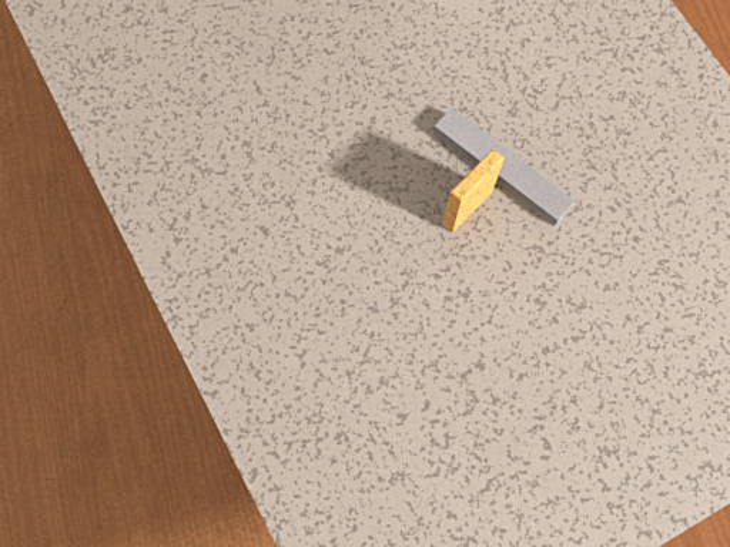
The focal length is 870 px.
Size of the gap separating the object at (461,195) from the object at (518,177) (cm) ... 0.7
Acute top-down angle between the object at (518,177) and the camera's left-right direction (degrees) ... 41
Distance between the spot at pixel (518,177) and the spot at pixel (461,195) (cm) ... 6.4
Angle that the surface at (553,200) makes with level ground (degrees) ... 0
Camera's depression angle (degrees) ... 72
